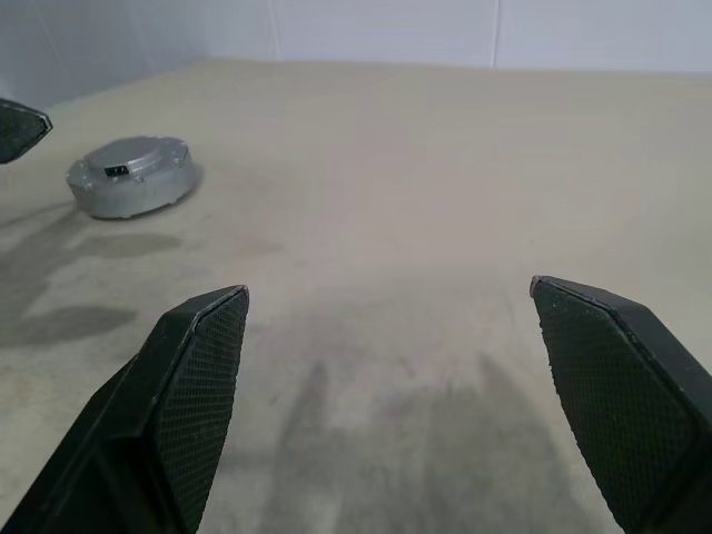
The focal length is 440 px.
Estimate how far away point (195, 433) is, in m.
0.07
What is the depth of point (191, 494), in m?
0.07
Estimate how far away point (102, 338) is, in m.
0.23
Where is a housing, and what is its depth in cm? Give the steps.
Location: (132, 184)
Edges: (73, 195), (190, 156)
Size in the image = sqrt((190 - 73)**2 + (195 - 156)**2) = 123 px
Real size ~ 9.0 cm
Distance = focal length * real size / size in the image = 440 * 9.0 / 123 = 32.2 cm
